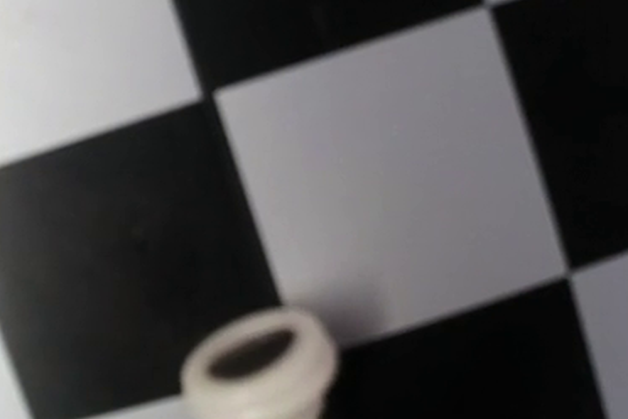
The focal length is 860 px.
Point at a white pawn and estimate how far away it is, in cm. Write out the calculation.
Pixel: (259, 375)
Edge pixels: (196, 418), (323, 400)
Size in pixels = sqrt((323 - 196)^2 + (418 - 400)^2) = 128 px
True size: about 1.3 cm
Distance = focal length * true size / size in pixels = 860 * 1.3 / 128 = 8.7 cm
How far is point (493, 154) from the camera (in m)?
0.09
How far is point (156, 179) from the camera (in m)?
0.10
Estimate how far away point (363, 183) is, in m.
0.09
